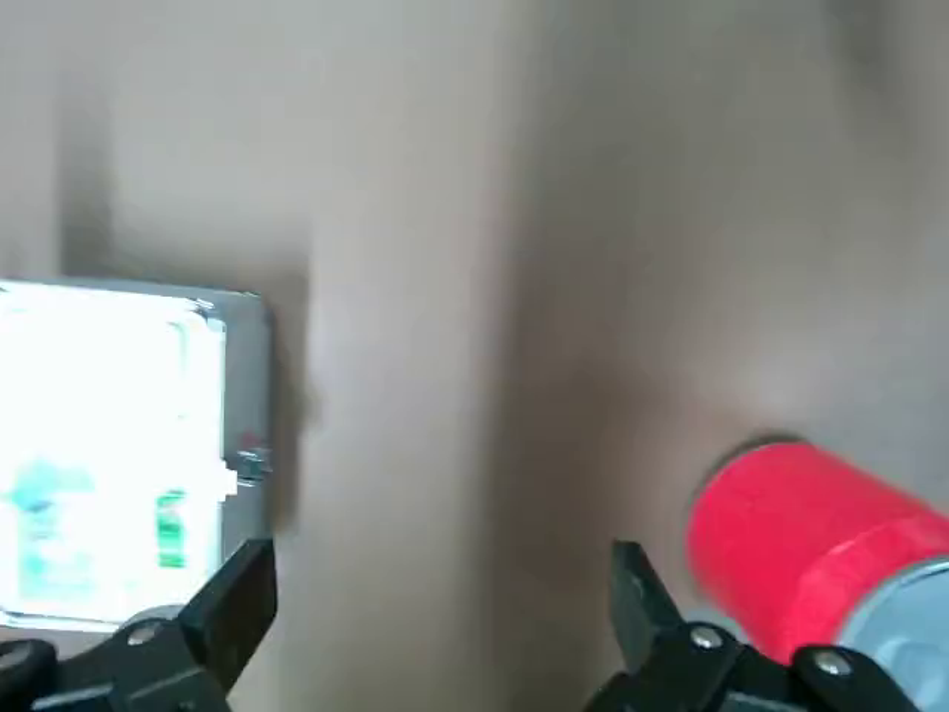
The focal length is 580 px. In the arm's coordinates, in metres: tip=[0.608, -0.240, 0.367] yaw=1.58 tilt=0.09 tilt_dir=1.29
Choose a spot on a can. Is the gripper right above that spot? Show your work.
Can: at (808, 549)
Going straight down, the gripper lands at: (440, 359)
Gap right in the picture ≈ 0.259 m
Gap up in the picture ≈ -0.120 m
Picture right, in the arm's axes = (cos(yaw), sin(yaw)) = (cos(1.58), sin(1.58)) = (-0.009, 1.000)
Picture up, in the arm's axes = (-sin(yaw), cos(yaw)) = (-1.000, -0.009)
Move = gap right * picture right + gap up * picture up = 0.259 * (-0.009, 1.000) + (-0.120) * (-1.000, -0.009) = (0.118, 0.260) m
New position = tip + move = (0.608, -0.240) + (0.118, 0.260) = (0.726, 0.020) m
Length of the move = sqrt(0.118^2 + 0.260^2) = 0.286 m
Lined up (within 0.02 m)? 0.286 >= 0.02, so no
